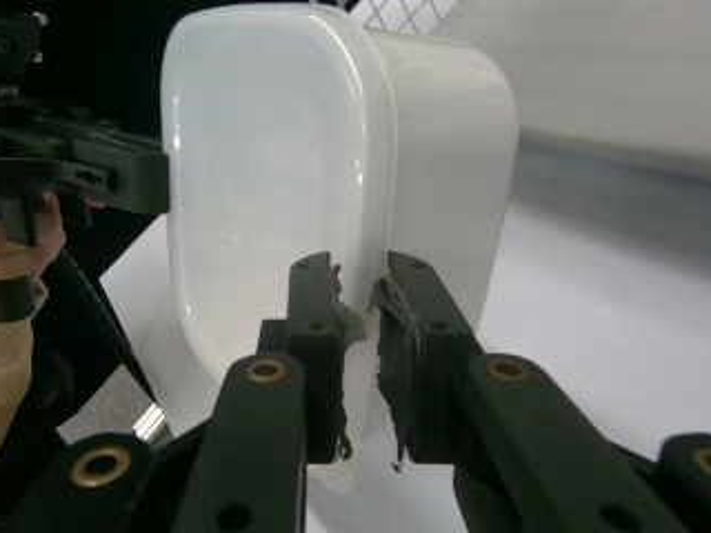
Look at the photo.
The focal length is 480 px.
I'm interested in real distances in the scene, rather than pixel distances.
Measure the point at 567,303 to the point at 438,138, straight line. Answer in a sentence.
The direct distance between the point at 567,303 and the point at 438,138 works out to 16.0 cm.
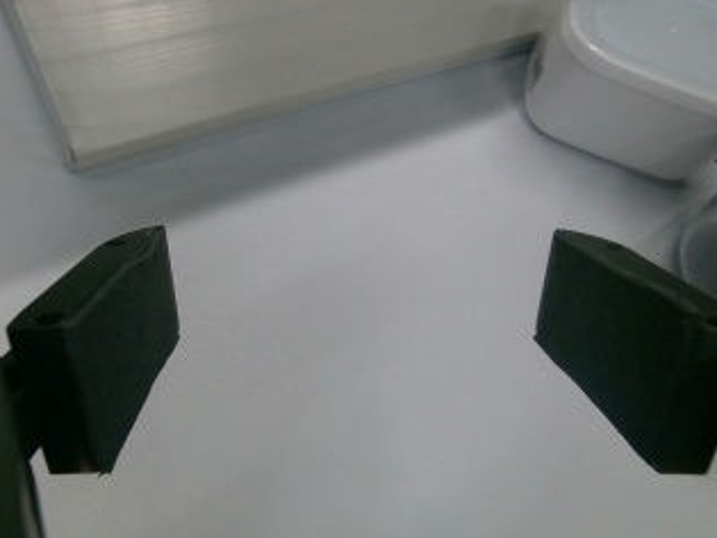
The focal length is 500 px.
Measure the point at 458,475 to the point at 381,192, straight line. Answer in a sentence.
The direct distance between the point at 458,475 and the point at 381,192 works out to 14.5 cm.
